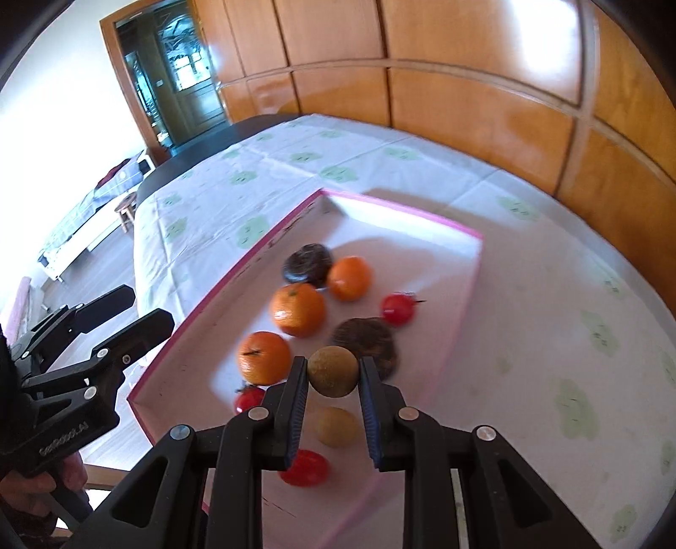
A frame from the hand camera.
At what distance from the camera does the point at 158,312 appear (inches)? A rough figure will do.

Approximately 5in.

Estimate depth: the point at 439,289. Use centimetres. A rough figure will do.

Close to 21cm.

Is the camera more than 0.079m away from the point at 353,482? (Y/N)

Y.

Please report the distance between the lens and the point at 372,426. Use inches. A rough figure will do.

That's 3in.

